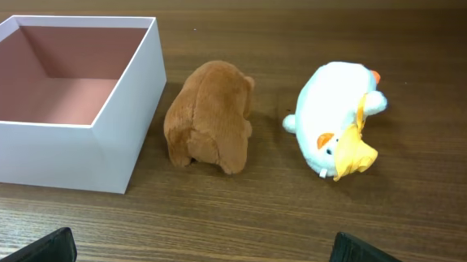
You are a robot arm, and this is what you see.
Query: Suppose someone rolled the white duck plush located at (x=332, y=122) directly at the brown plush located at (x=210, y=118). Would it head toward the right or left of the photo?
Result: left
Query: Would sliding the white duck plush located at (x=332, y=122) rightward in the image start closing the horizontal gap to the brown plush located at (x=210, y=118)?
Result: no
